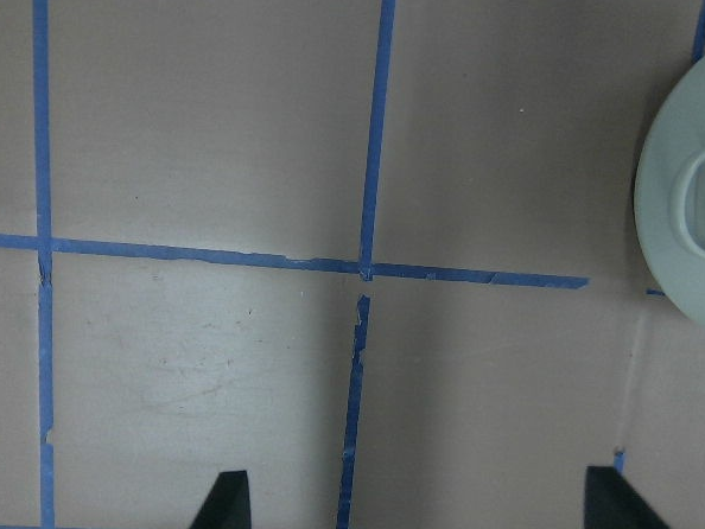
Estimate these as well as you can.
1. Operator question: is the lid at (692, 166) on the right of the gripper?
Yes
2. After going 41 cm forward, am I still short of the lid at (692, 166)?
No
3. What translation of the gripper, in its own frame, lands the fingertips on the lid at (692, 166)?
Right: 17.4 cm, then up: 10.7 cm, then forward: 17.4 cm
